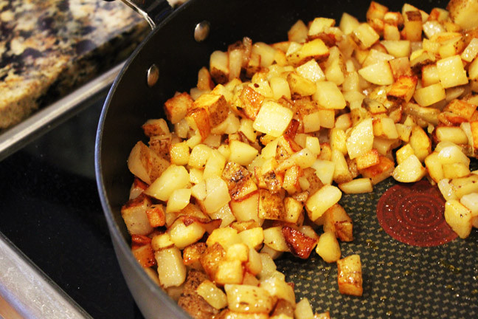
**the browned potato cube seen at (350,275) how wide
Answer in metres.**
approximately 0.011 m

**What's the end-to-end length of the diced potato seen at (248,299), in metres?**
approximately 0.020 m

**how long the browned potato cube seen at (350,275) is, in metres?**
approximately 0.018 m

**If I drew a straight line from the diced potato seen at (248,299) to the browned potato cube seen at (350,275), how long would it be, in metres?**
approximately 0.055 m

